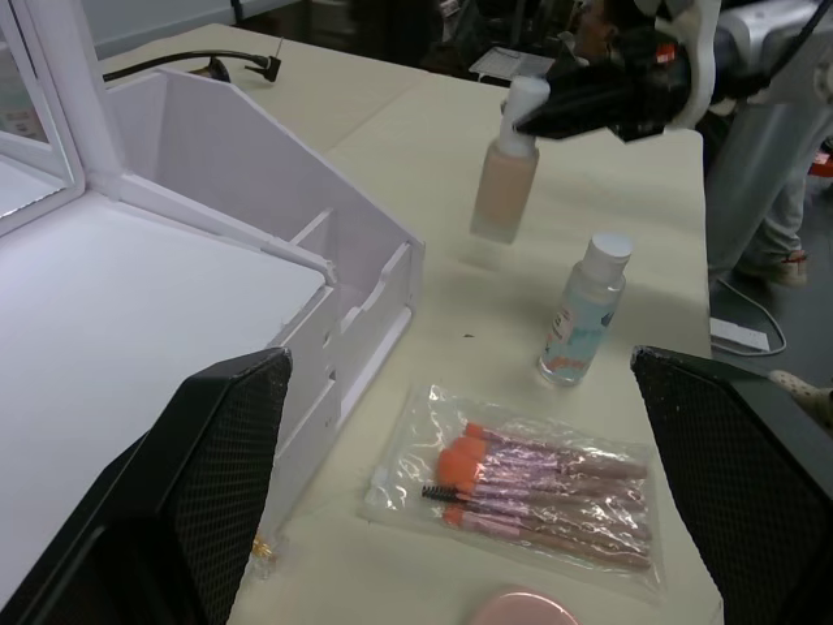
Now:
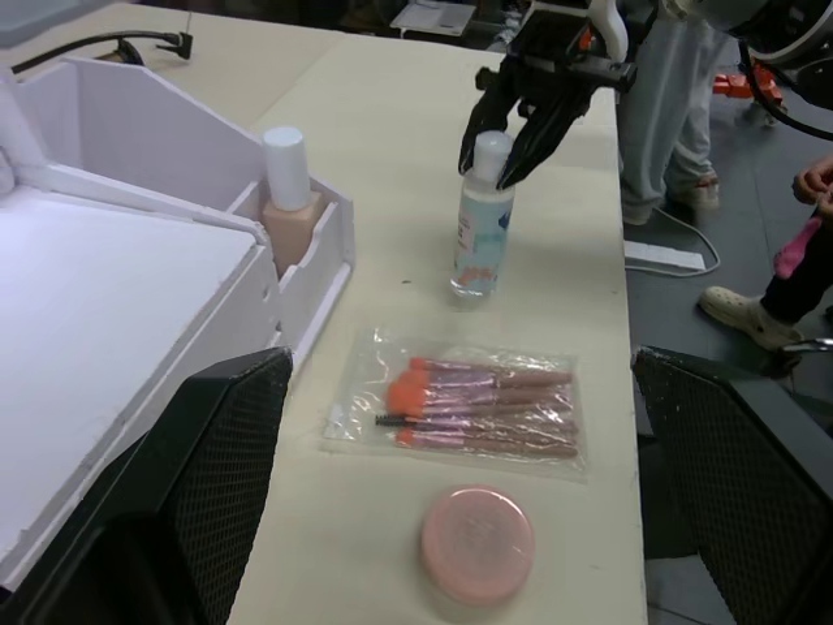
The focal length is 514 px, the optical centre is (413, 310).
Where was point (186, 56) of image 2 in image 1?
[272, 79]
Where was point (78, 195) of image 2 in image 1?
[146, 209]
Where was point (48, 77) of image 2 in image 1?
[139, 86]
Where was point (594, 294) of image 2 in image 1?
hidden
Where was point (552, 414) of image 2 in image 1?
[624, 515]
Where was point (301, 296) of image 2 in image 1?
[359, 341]
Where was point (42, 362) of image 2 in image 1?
[75, 395]
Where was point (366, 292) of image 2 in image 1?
[425, 342]
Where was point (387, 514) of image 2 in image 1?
[425, 608]
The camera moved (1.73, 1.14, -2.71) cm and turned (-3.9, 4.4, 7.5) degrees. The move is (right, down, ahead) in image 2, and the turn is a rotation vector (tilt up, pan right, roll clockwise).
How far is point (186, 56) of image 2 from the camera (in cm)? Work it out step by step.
Match in image 1: (272, 79)
Lens distortion: small
Without the rotation = (272, 79) rotated by (3.9, -4.4, -7.5) degrees = (190, 53)
Shift in x = 190 - 186 = 4 px, too small to triangulate
Depth by eye ≈ 65.0 cm
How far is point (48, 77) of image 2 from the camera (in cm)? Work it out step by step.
Match in image 1: (139, 86)
Lens distortion: small
Without the rotation = (139, 86) rotated by (3.9, -4.4, -7.5) degrees = (44, 75)
Shift in x = 44 - 48 = -4 px, too small to triangulate
Depth by eye ≈ 30.6 cm
